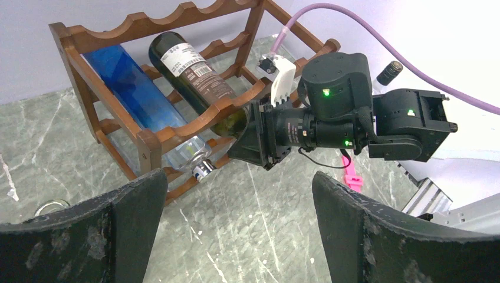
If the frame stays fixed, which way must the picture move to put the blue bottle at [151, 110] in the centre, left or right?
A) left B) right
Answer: B
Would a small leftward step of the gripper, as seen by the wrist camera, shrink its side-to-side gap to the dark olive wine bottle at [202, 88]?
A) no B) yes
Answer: B
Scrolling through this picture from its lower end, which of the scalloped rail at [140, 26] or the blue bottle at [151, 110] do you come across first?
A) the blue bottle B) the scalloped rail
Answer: A
